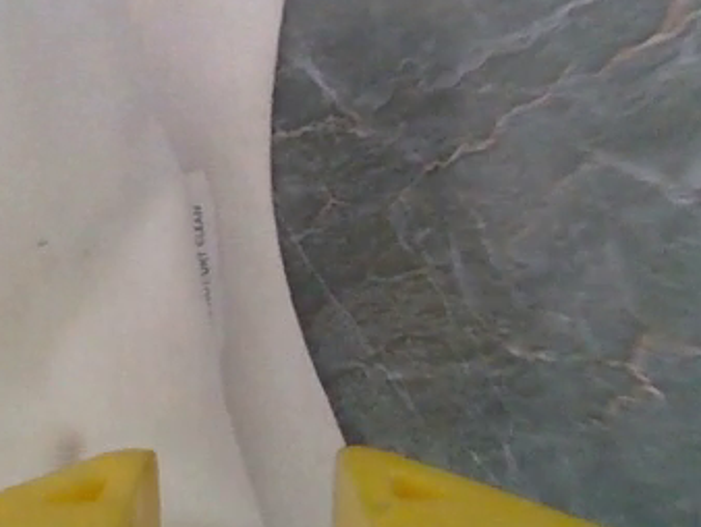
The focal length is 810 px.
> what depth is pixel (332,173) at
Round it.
0.12 metres
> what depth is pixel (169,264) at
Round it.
0.12 metres
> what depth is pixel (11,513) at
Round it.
0.07 metres
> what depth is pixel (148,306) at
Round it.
0.12 metres
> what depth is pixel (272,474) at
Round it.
0.13 metres
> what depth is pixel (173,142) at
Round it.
0.12 metres
